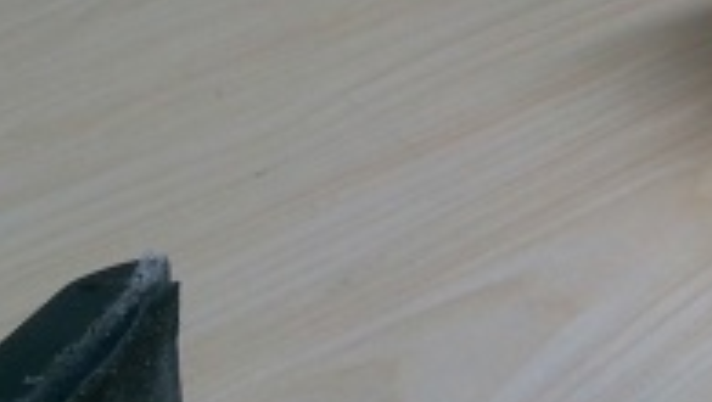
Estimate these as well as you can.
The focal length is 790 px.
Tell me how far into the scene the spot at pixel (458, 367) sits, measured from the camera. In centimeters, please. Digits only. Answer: 21.1
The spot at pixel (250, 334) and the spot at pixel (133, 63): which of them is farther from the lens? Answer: spot at pixel (133, 63)
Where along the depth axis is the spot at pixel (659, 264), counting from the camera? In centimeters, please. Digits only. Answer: 23.0
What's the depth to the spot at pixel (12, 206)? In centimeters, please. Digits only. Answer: 27.3
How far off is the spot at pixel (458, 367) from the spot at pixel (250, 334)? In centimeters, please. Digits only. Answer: 6.0
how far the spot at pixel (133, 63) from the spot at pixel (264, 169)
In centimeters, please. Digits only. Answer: 9.2
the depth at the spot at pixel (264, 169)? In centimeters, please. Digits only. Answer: 27.6
